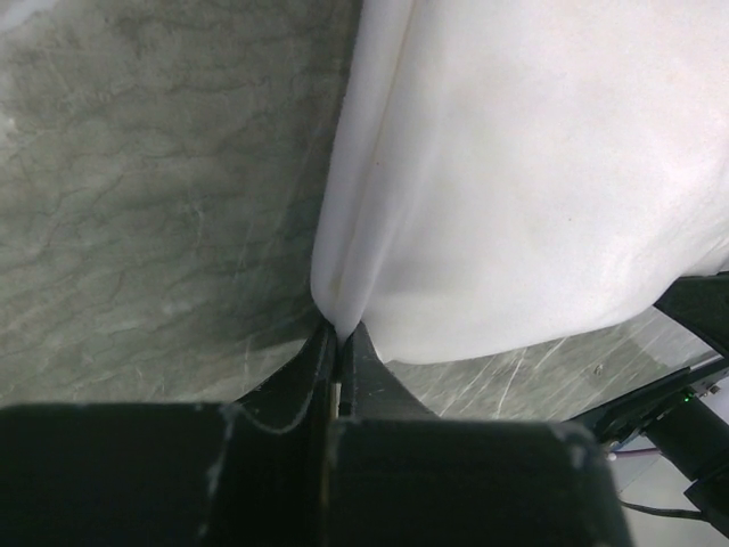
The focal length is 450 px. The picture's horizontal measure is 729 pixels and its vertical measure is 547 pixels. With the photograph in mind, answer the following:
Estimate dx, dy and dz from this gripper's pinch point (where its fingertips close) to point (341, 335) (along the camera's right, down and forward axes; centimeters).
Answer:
(0.0, -0.1, -2.1)

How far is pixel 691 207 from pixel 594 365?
0.150 meters

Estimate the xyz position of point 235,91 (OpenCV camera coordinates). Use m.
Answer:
(-0.026, -0.038, 0.091)

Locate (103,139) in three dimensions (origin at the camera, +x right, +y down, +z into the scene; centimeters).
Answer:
(-5.1, -2.7, 8.6)

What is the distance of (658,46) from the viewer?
0.408ft

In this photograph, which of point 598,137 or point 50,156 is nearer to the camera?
point 50,156

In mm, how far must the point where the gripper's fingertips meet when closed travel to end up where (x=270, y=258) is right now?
40

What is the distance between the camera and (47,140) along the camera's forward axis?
82mm

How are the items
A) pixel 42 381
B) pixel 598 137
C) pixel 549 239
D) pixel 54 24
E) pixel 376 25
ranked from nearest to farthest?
pixel 54 24
pixel 376 25
pixel 42 381
pixel 598 137
pixel 549 239

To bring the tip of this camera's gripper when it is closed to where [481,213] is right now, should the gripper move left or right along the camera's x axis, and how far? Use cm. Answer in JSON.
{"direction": "right", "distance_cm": 4.2}

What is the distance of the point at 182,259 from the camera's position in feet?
0.365

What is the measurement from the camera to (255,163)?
103 millimetres

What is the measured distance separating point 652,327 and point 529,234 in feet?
0.707

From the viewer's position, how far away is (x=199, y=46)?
0.083 metres

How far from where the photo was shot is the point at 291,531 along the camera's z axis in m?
0.063

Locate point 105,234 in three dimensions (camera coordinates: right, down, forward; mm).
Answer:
(-57, -9, 98)

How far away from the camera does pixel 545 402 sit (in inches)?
12.09

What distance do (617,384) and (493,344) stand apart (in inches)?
9.59

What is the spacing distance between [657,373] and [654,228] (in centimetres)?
28.1

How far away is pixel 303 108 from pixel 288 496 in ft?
0.258

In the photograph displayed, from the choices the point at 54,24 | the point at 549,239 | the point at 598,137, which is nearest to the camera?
the point at 54,24

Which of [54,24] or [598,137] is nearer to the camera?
[54,24]

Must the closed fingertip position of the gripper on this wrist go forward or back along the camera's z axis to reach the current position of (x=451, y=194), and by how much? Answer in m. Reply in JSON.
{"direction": "back", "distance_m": 0.021}

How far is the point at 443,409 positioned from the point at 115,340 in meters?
0.171

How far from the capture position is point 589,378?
1.038 ft

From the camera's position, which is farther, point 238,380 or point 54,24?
point 238,380

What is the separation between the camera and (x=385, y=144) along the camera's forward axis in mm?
111
